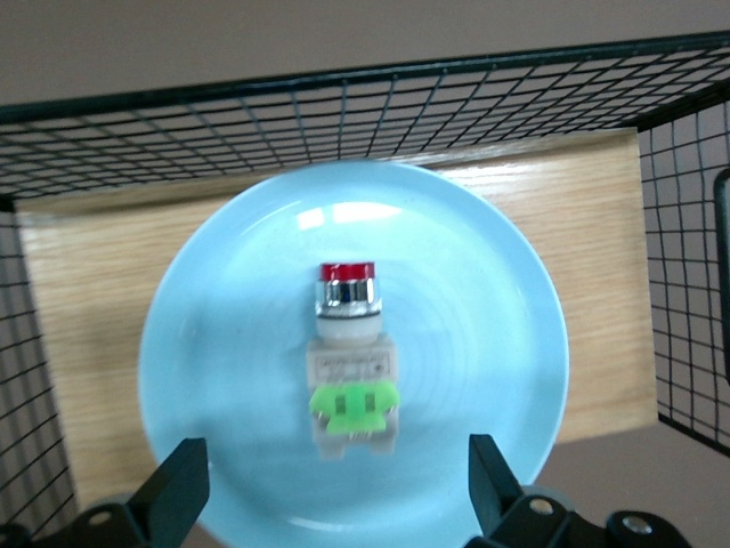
Question: What lateral direction should the gripper take to retreat from the plate seen at (472, 314)?
Answer: left

Question: Taking the red button as the reference point, is the plate seen at (472, 314) to the right or to the left in the picture?
Answer: right

Question: Moving the gripper 100 mm ahead, are its fingertips carried past the plate seen at (472, 314)?
Answer: yes

